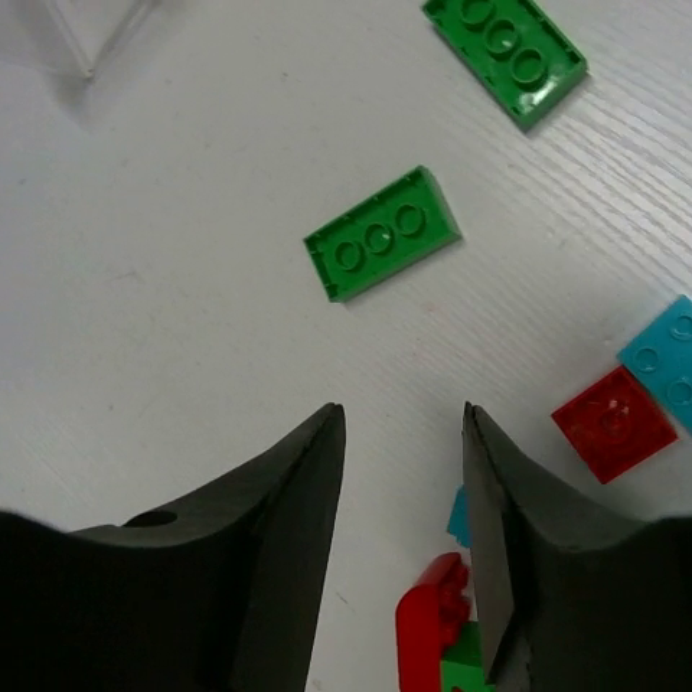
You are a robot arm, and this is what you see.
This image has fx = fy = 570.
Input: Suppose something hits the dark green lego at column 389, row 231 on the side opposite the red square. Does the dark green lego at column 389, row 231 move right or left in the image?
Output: right
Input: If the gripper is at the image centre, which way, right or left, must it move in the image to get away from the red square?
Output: left
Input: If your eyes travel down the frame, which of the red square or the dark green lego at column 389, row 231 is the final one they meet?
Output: the red square
